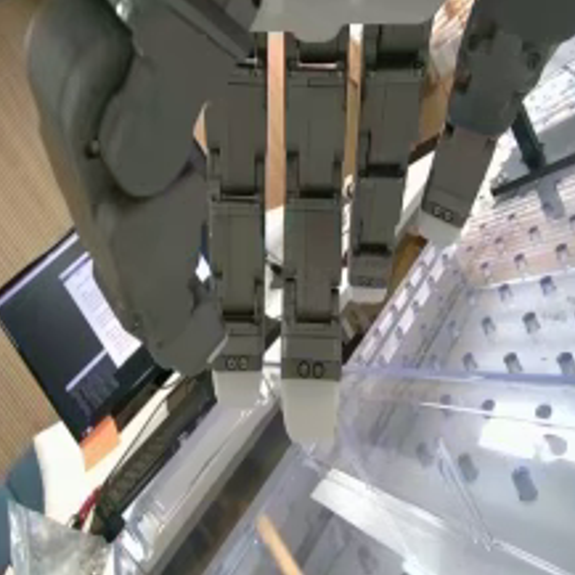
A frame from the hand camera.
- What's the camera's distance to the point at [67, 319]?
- About 32.1in from the camera.
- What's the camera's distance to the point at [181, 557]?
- About 8.0in from the camera.
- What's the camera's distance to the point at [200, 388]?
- About 30.6in from the camera.
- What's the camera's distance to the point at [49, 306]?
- About 31.9in from the camera.
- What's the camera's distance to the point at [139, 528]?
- About 7.6in from the camera.
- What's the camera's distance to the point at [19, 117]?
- About 87.9in from the camera.
